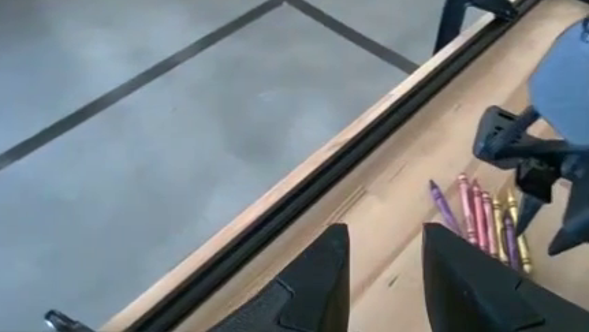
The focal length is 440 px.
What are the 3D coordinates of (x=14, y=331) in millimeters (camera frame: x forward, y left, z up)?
(1310, 765, -456)

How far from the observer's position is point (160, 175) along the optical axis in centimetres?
158.5

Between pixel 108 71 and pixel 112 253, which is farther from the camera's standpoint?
pixel 108 71

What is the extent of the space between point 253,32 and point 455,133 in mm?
1698

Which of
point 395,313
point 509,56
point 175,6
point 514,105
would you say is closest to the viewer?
point 395,313

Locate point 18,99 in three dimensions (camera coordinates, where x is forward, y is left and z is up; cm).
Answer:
(190.2, 109.1, 26.7)

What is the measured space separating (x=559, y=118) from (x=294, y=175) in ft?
0.88

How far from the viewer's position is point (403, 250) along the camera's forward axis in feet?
1.31

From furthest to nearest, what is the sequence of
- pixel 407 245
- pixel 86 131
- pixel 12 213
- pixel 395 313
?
pixel 86 131 > pixel 12 213 > pixel 407 245 > pixel 395 313

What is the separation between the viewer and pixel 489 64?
0.54m

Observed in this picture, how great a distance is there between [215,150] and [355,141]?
47.87 inches

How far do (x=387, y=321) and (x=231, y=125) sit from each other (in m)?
1.40

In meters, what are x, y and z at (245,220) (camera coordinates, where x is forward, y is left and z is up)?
(0.421, 0.044, -0.051)

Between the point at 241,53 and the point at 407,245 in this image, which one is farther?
the point at 241,53

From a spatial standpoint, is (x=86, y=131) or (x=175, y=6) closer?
(x=86, y=131)

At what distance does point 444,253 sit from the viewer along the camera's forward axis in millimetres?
84

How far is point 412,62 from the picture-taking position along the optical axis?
1827 mm

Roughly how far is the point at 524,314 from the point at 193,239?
4.645 ft

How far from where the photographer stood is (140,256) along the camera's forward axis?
1.40 m

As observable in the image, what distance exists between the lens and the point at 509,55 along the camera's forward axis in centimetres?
54.6

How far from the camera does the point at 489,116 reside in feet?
1.06

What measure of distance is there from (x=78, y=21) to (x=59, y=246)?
1.21m

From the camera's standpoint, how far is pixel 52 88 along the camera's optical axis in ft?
6.31
